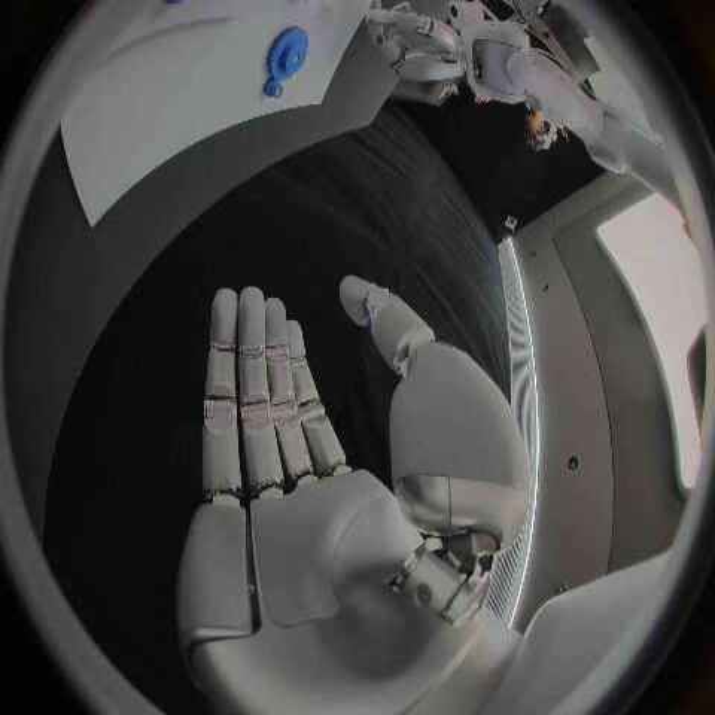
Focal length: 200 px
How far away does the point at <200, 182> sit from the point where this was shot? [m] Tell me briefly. The camera sees the point at <200, 182> at a depth of 0.183 meters.
